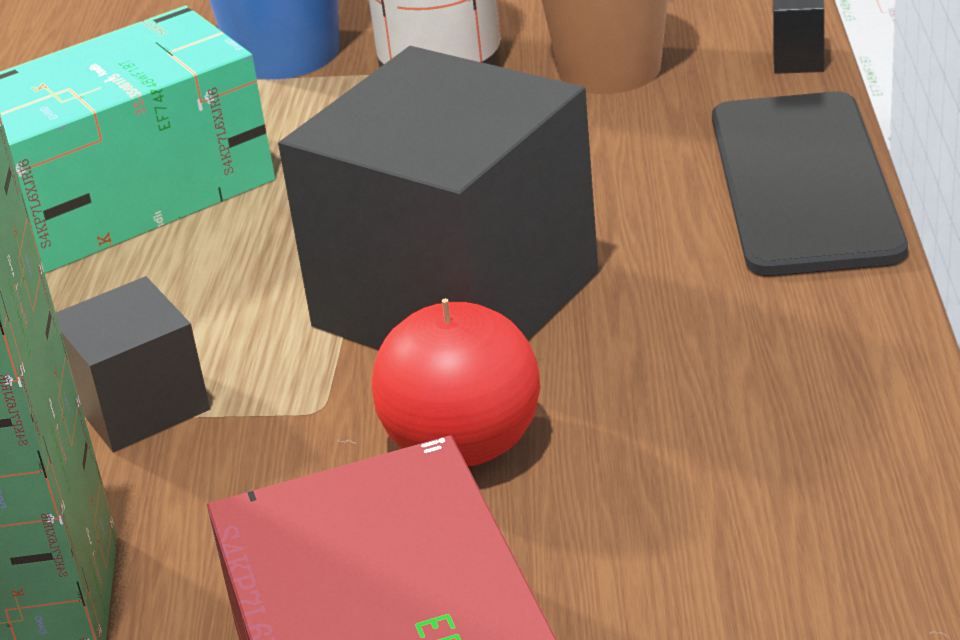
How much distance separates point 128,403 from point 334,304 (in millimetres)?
103

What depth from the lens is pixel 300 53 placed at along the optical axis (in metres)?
1.038

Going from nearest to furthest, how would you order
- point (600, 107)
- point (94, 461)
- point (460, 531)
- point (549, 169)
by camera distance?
point (460, 531) → point (94, 461) → point (549, 169) → point (600, 107)

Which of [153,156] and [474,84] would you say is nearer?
[474,84]

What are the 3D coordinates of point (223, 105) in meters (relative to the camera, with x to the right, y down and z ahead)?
(-0.124, -0.104, 0.920)

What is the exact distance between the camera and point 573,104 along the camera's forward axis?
80.2 cm

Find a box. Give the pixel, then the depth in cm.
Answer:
(442, 196), 75.3 cm

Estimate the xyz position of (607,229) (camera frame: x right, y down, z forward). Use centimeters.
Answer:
(6.0, -4.3, 89.2)

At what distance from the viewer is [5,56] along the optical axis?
1102 millimetres

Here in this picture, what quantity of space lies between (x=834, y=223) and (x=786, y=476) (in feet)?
0.554

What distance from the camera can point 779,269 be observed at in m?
0.844

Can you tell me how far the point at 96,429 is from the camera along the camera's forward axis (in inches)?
31.50

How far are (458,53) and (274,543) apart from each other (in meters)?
0.420

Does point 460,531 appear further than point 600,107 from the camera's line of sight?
No

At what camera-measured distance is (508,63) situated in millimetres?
1036

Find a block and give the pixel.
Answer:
(133, 363)

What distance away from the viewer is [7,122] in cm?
88.1

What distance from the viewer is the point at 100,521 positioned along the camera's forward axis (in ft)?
2.349

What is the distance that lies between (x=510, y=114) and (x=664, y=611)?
22.6 cm
